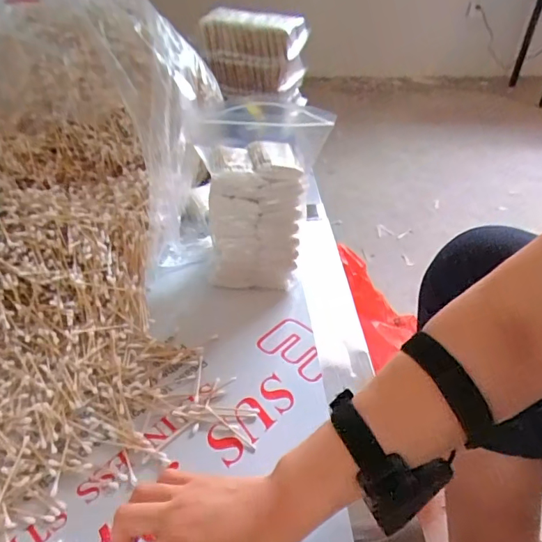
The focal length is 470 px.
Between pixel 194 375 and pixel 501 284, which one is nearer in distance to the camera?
pixel 501 284

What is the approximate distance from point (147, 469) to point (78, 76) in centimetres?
60.0

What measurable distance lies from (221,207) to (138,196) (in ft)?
0.561

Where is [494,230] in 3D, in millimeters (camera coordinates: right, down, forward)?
(220, -40, 465)

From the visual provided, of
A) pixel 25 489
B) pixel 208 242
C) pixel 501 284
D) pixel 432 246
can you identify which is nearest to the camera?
pixel 501 284

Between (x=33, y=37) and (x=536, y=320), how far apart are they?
82.7 centimetres

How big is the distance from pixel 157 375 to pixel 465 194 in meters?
1.635

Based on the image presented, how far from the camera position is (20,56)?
0.759m

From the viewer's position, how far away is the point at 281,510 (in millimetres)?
334

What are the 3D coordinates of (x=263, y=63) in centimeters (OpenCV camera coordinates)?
(-1.7, -47.2, 107.5)

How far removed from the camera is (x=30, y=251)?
587mm

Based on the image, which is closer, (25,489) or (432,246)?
(25,489)

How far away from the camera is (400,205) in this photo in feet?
5.547

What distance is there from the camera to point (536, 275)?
287mm

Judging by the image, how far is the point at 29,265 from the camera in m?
0.578

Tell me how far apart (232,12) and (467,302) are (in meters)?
0.971

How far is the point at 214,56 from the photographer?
102.2cm

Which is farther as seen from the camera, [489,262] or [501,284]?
[489,262]

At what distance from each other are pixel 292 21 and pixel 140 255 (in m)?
0.750

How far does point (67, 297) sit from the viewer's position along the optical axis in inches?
23.17

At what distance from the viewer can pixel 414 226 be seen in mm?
1643

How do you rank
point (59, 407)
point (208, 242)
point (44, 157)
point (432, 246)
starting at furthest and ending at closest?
point (432, 246), point (44, 157), point (208, 242), point (59, 407)

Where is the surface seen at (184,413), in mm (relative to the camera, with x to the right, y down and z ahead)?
(-91, 149, 493)
